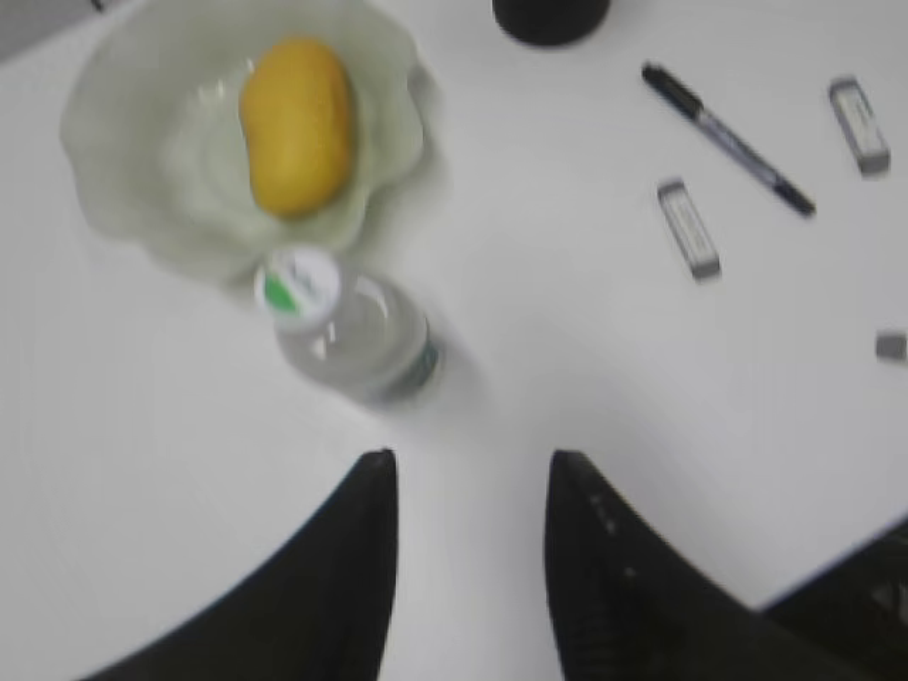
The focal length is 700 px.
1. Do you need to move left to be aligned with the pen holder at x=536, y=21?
no
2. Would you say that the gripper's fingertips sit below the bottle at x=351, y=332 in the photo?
Yes.
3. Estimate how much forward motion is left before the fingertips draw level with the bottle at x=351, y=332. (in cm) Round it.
15 centimeters forward.
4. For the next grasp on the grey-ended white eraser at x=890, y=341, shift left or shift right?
That's right.
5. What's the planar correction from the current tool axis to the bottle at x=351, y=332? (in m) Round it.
The in-plane displacement from the gripper axis to the bottle at x=351, y=332 amounts to 0.04 meters to the left and 0.03 meters down.
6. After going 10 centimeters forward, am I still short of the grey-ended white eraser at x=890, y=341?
yes
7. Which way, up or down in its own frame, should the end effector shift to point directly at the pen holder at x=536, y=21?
In the end effector's frame, the vertical direction toward the pen holder at x=536, y=21 is up.
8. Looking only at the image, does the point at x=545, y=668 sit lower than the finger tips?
Yes.
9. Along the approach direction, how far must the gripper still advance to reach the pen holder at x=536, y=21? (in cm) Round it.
Close to 38 centimeters.
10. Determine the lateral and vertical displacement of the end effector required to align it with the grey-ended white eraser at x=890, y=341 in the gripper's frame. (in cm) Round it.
It's 23 centimeters to the right and 7 centimeters down in the gripper's frame.
